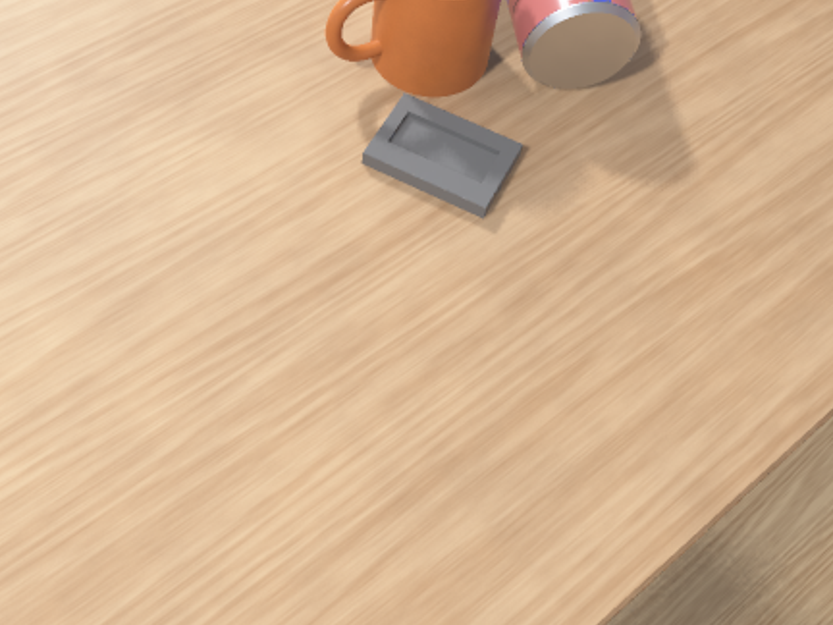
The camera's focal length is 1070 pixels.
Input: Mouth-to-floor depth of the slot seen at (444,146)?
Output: 0.2 in
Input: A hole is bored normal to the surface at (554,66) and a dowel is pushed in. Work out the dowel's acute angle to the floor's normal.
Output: 90°
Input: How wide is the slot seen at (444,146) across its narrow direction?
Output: 1.1 in
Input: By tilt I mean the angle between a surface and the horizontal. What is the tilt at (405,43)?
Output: 90°
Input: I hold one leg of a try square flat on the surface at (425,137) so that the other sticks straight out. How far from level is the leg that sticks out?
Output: 89°
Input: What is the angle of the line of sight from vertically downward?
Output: 31°
